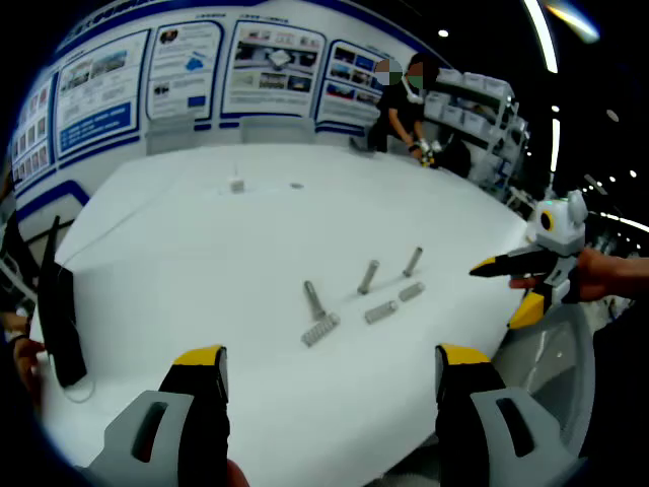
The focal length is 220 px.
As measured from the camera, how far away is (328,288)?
307mm

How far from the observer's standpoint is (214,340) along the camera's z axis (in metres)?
0.207

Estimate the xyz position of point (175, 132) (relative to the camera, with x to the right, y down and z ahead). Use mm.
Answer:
(-1276, -975, 1276)

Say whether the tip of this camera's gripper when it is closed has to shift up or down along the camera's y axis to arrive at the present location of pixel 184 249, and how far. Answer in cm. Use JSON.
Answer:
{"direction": "up", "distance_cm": 5.8}

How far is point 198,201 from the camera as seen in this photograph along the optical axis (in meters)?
0.430

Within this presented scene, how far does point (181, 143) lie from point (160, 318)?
180.5 cm

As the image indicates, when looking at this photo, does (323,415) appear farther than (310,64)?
No

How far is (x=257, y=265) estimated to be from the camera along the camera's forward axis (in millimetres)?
315

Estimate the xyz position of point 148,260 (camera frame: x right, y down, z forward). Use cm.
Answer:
(-29.7, 1.9, 26.5)

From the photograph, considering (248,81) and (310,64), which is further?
(310,64)

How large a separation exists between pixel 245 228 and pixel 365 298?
0.248 meters

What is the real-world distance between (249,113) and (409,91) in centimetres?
146.4

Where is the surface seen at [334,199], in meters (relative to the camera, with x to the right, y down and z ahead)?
(0.016, -0.128, 0.553)

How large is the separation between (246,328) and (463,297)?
36.9 cm

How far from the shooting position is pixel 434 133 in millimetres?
2950

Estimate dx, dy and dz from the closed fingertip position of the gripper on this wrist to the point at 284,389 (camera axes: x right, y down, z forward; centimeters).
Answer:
(-4.8, 8.5, 6.8)

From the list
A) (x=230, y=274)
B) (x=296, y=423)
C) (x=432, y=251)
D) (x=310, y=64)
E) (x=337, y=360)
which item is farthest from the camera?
(x=310, y=64)

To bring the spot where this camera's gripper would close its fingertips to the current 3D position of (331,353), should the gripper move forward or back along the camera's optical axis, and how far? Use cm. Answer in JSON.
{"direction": "forward", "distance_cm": 11.2}

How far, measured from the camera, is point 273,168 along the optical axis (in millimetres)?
671

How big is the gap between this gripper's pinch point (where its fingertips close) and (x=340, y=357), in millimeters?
129

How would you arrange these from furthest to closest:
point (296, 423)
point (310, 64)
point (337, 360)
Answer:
1. point (310, 64)
2. point (337, 360)
3. point (296, 423)

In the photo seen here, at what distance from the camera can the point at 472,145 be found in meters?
2.064

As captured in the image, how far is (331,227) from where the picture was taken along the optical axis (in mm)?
438

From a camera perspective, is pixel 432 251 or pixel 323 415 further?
pixel 432 251

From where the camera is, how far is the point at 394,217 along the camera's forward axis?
1.784 ft

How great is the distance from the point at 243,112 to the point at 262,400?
222.9 cm

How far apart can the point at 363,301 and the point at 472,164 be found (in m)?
2.556
